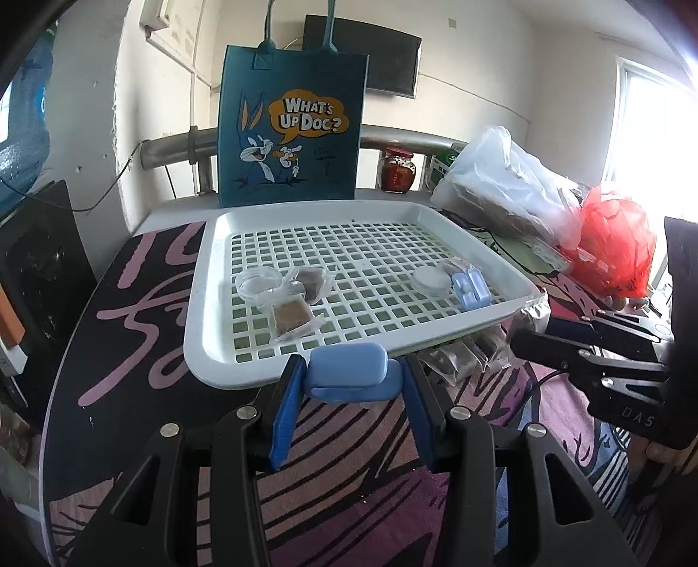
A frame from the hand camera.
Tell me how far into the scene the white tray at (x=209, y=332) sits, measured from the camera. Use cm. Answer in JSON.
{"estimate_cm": 15.5}
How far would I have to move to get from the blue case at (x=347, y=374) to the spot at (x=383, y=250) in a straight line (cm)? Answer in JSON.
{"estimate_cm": 22.4}
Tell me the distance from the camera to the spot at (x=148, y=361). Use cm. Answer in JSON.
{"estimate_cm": 15.6}
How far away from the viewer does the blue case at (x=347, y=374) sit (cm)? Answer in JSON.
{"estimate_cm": 10.3}
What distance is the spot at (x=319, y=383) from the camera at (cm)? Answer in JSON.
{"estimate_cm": 10.4}
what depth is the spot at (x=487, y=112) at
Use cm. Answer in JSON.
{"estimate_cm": 159.6}
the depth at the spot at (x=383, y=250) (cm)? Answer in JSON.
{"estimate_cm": 30.7}
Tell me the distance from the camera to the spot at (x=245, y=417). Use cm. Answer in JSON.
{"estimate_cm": 7.2}
